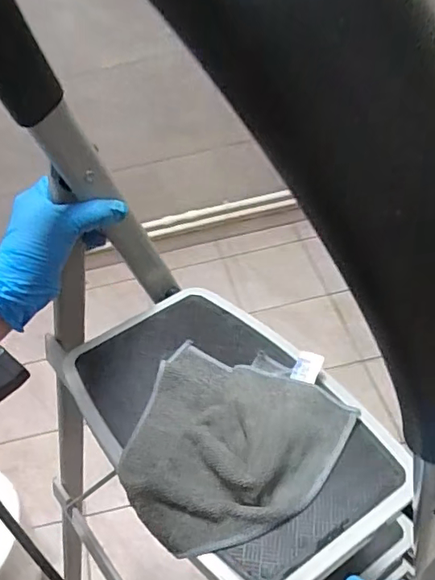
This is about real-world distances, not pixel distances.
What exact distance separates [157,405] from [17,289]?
14.8 centimetres

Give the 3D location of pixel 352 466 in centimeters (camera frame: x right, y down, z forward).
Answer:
(10.4, 13.8, 38.7)

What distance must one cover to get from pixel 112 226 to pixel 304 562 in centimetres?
30.9

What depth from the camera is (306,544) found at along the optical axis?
1.104ft

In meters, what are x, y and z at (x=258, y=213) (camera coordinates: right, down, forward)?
(0.143, -0.258, 2.085)

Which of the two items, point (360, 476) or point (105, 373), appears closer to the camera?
point (360, 476)

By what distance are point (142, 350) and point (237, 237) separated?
168.9 cm

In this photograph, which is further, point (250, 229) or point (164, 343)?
point (250, 229)

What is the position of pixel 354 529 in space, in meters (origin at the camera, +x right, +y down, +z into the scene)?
(0.097, 0.169, 0.343)

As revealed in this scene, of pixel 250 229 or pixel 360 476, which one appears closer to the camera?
pixel 360 476

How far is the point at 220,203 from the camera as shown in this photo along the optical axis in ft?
6.735

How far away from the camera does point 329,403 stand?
41.5 centimetres

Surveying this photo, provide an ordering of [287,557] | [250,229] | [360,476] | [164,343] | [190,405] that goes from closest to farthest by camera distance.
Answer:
[287,557] < [360,476] < [190,405] < [164,343] < [250,229]

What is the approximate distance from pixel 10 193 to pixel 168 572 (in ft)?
4.092

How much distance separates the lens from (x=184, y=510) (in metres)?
0.346

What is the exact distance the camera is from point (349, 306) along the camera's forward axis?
1707 mm

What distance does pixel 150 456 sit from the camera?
1.276ft

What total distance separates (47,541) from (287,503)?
1.134 m

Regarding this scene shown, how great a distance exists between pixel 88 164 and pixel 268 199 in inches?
64.56

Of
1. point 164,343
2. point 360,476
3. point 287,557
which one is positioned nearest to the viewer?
point 287,557

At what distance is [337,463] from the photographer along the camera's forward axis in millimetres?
387

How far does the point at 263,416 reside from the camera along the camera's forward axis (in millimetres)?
373

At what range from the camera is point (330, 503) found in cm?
35.9
